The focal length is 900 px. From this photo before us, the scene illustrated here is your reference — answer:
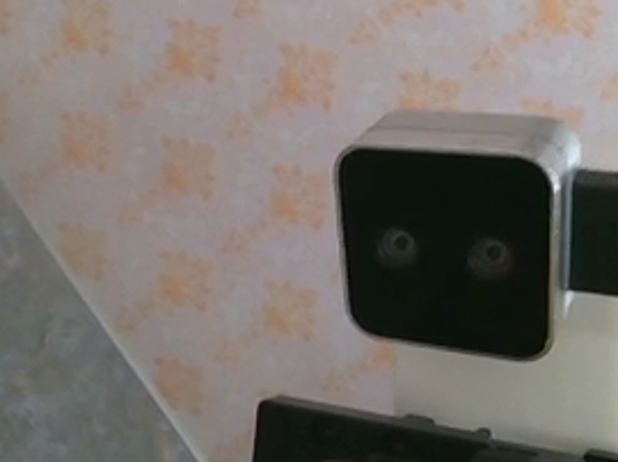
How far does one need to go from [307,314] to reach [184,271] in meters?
0.110

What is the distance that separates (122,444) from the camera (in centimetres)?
61.8

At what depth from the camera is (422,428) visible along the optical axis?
0.180 metres

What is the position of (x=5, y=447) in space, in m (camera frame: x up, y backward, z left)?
(-0.128, -0.527, 0.179)

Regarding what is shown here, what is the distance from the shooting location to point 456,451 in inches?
6.92

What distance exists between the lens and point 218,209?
73.2 cm

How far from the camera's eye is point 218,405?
761 millimetres

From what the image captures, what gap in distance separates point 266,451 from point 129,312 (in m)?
0.596

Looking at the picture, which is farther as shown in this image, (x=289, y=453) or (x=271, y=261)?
(x=271, y=261)

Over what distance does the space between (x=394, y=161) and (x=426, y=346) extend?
3.8 centimetres

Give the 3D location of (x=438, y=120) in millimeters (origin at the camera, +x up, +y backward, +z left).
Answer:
(21, -175, -25)

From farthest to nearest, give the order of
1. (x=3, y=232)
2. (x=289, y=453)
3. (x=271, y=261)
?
(x=271, y=261) → (x=3, y=232) → (x=289, y=453)

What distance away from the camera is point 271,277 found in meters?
0.731

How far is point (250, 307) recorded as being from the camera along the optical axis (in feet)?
2.425

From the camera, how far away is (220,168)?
2.378 feet

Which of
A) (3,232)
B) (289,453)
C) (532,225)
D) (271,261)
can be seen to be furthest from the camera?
(271,261)

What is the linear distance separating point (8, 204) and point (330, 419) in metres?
0.539

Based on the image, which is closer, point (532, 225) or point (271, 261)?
point (532, 225)

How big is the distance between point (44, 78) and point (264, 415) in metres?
0.621

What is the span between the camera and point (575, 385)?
17.5 cm

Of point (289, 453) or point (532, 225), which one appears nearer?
point (532, 225)

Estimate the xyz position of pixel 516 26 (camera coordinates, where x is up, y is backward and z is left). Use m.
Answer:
(0.147, -0.648, -0.149)
